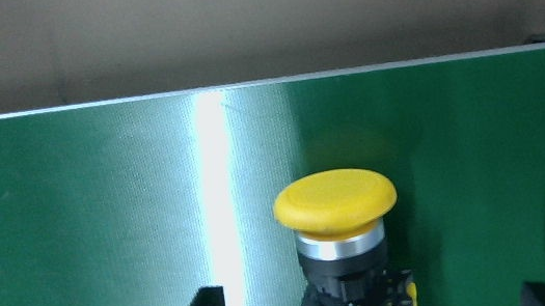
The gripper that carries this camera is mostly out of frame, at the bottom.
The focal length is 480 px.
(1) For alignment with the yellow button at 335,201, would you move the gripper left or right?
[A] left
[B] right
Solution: A
